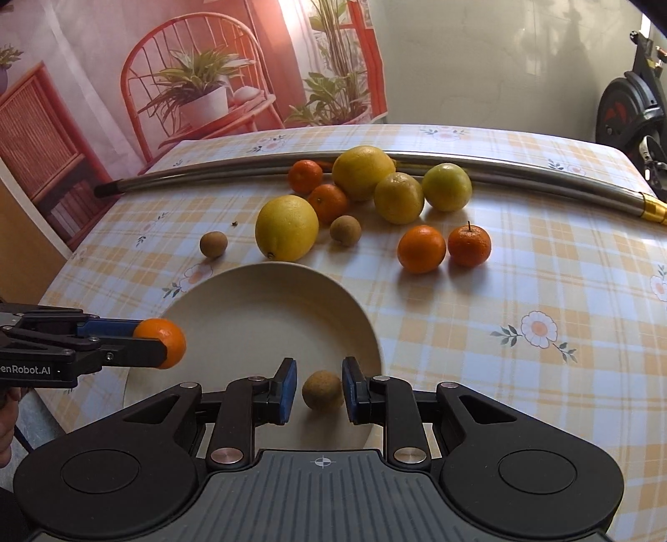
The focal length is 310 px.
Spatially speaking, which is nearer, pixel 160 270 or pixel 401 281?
pixel 401 281

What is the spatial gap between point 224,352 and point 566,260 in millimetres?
302

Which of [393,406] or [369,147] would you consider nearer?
[393,406]

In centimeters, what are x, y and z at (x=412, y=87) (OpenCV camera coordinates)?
(39.7, -87.9, 109.0)

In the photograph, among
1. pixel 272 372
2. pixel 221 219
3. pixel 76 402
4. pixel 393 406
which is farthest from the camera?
pixel 221 219

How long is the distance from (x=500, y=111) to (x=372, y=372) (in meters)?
1.41

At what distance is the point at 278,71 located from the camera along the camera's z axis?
0.76m

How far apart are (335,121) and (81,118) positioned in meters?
0.82

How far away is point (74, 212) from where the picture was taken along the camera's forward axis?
59.2 cm

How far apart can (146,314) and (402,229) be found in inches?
10.57

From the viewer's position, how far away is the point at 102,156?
1.900 feet

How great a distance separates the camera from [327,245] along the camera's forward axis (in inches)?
11.26

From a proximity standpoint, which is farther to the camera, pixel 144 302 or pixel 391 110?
pixel 391 110

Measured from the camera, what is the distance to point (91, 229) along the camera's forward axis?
2.122ft

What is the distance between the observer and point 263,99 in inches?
31.01

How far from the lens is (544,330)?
182mm

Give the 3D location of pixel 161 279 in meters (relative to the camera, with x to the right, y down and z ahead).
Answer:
(-0.178, -0.013, 0.316)

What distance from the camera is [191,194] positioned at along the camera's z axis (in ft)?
1.39

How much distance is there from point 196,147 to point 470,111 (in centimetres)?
116.4

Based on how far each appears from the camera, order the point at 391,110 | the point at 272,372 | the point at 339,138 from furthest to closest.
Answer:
the point at 391,110 > the point at 339,138 > the point at 272,372

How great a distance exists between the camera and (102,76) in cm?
46.2

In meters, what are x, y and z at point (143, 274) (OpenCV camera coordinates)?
(-0.214, -0.021, 0.334)

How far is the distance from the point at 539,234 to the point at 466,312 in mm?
119
